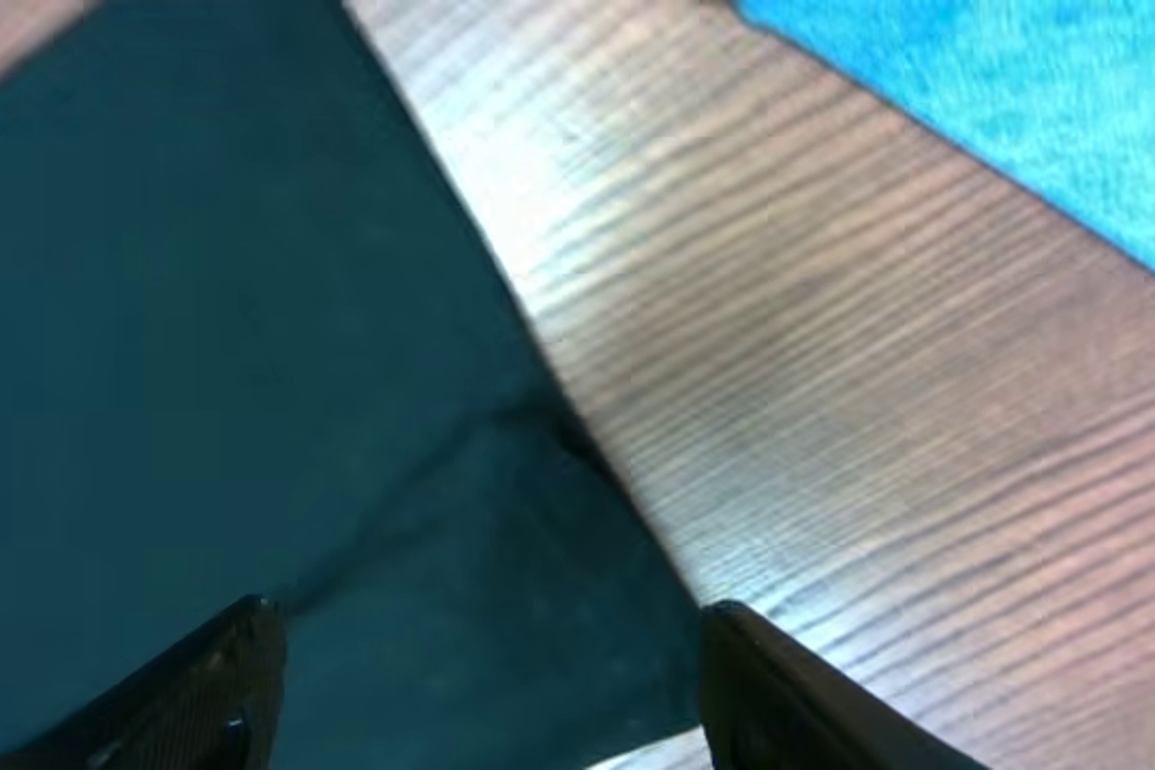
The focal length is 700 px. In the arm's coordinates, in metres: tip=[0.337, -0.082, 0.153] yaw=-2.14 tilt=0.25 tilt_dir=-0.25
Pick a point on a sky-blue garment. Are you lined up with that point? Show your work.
Sky-blue garment: at (1038, 78)
Where the gripper would land: (526, 392)
Gap right in the image ≈ 0.158 m
Gap up in the image ≈ 0.105 m
Image right, in the arm's axes = (cos(yaw), sin(yaw)) = (cos(-2.14), sin(-2.14)) = (-0.539, -0.842)
Image up, in the arm's axes = (-sin(yaw), cos(yaw)) = (0.842, -0.539)
Move = gap right × image right + gap up × image up = 0.158 × (-0.539, -0.842) + 0.105 × (0.842, -0.539) = (0.003, -0.190) m
New position = tip + move = (0.337, -0.082) + (0.003, -0.190) = (0.340, -0.272) m
Length of the move = √(0.003² + (-0.190)²) = 0.190 m
Lined up (within 0.02 m)? 0.190 ≥ 0.02, so no
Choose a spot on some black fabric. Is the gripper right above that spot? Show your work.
Black fabric: at (182, 388)
Where the gripper would land: (526, 392)
Gap right in the image ≈ -0.134 m
Gap up in the image ≈ -0.002 m
Image right, in the arm's axes = (cos(yaw), sin(yaw)) = (cos(-2.14), sin(-2.14)) = (-0.539, -0.842)
Image up, in the arm's axes = (-sin(yaw), cos(yaw)) = (0.842, -0.539)
Move = gap right × image right + gap up × image up = -0.134 × (-0.539, -0.842) + (-0.002) × (0.842, -0.539) = (0.071, 0.114) m
New position = tip + move = (0.337, -0.082) + (0.071, 0.114) = (0.408, 0.032) m
Length of the move = √(0.071² + 0.114²) = 0.134 m
Lined up (within 0.02 m)? 0.134 ≥ 0.02, so no
